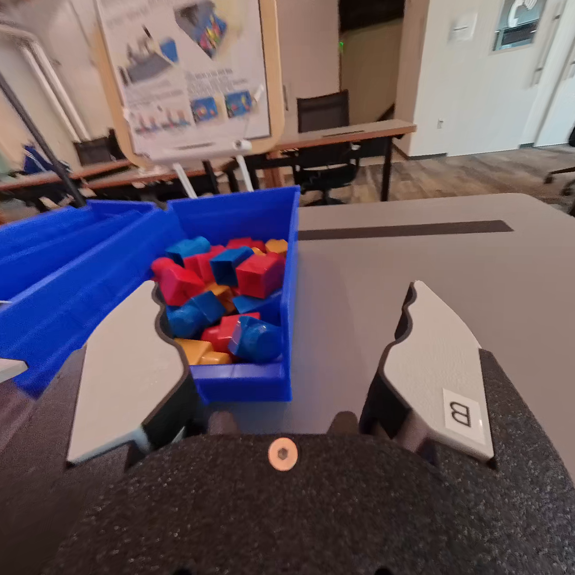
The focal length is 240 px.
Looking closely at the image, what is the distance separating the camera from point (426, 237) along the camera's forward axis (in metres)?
0.39

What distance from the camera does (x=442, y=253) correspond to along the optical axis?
0.34m

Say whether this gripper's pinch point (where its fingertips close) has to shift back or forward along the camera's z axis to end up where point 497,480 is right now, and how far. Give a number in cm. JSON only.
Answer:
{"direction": "back", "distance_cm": 9.4}

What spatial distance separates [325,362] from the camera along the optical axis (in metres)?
0.22

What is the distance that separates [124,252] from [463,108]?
4878 millimetres

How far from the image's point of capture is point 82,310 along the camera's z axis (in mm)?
226

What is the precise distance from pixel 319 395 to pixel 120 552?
0.17m

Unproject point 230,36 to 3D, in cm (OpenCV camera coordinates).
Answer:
(-8.8, -38.8, 37.4)

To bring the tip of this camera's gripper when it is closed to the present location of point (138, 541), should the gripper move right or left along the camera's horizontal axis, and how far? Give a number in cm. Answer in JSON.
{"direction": "left", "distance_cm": 2.2}

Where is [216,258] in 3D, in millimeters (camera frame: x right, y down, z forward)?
(-81, -33, 274)

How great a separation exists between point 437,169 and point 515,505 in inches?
164.48

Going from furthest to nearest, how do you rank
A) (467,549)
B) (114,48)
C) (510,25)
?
(510,25) → (114,48) → (467,549)

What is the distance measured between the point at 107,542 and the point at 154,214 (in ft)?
1.21

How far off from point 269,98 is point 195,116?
13.8 cm

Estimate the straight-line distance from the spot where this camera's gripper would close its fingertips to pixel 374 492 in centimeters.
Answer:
11.1

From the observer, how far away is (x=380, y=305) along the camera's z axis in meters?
0.28

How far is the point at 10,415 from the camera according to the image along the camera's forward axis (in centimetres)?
21.9

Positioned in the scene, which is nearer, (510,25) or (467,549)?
(467,549)

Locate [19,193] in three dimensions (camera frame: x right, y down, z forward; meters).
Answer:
(-2.441, -0.852, 2.196)

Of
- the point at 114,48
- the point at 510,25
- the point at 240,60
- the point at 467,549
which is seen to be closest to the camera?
the point at 467,549

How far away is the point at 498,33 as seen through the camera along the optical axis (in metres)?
3.00

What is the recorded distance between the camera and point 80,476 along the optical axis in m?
0.05

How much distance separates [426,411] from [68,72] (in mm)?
6722

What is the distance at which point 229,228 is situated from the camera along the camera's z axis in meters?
0.40

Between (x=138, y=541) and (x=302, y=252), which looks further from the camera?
(x=302, y=252)

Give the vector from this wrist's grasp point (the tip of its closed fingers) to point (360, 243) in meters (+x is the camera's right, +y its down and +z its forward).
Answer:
(0.124, -0.066, 0.261)

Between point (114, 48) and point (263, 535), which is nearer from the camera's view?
point (263, 535)
